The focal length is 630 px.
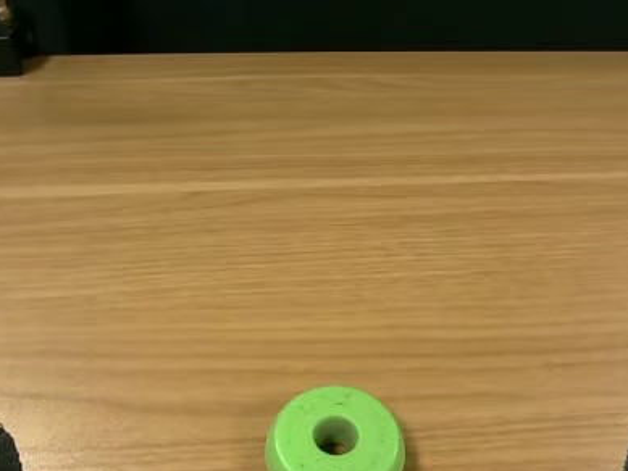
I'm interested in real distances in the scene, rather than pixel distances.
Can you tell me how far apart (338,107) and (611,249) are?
240 millimetres

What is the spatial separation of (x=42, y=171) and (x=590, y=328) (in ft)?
1.159

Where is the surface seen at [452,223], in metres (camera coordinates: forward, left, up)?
(0.387, -0.086, 0.007)

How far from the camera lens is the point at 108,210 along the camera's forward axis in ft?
1.283

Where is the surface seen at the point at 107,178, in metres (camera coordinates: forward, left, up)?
(0.421, 0.138, 0.038)

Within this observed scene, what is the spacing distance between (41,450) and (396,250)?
208 mm

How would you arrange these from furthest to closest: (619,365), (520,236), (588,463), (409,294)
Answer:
(520,236)
(409,294)
(619,365)
(588,463)

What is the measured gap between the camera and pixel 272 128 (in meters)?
0.481

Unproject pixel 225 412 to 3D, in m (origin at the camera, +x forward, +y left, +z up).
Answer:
(0.272, 0.038, -0.077)

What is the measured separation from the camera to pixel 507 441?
10.35 inches

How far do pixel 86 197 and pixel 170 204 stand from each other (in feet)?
0.180

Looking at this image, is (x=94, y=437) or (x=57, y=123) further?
(x=57, y=123)

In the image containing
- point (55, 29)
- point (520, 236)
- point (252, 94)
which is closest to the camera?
point (520, 236)

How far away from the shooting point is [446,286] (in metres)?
0.340

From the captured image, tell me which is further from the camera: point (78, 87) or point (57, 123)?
point (78, 87)

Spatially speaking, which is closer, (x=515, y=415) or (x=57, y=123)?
(x=515, y=415)

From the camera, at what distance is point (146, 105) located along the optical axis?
0.507 m

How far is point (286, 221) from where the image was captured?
15.16 inches

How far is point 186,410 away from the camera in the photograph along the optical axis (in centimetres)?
27.2

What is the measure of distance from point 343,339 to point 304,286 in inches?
1.70

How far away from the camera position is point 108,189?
16.13 inches

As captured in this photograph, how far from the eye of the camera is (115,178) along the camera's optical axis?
0.421 meters

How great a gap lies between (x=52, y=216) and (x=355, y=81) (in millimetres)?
287
